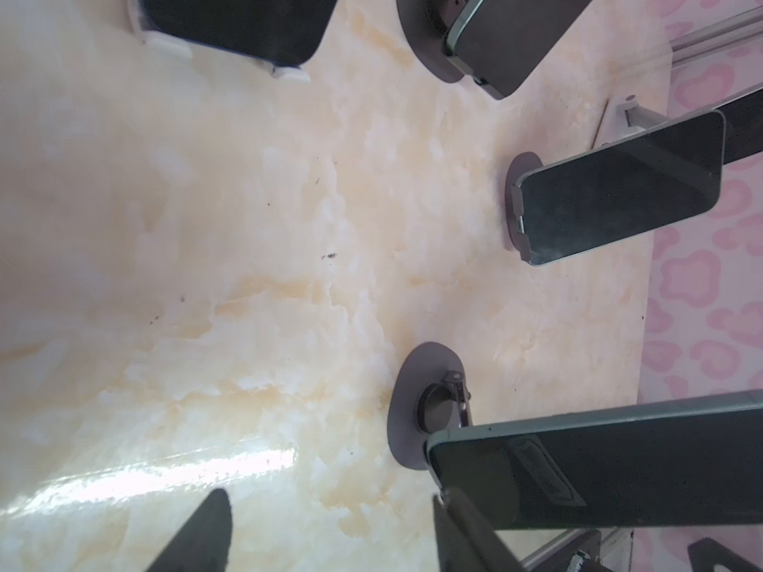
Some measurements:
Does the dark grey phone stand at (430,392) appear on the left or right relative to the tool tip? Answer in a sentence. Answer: To bring the tool in line with the dark grey phone stand at (430,392), nudge it right.
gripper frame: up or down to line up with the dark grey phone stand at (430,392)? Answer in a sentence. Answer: For pointing at the dark grey phone stand at (430,392), the required vertical shift in the end effector's frame is down.
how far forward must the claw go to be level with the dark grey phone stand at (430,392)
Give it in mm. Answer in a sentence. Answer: The axial distance from the jaws to the dark grey phone stand at (430,392) is 131 mm.
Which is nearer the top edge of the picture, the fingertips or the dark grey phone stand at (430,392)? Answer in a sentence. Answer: The dark grey phone stand at (430,392) is nearer the top of the picture than the fingertips.
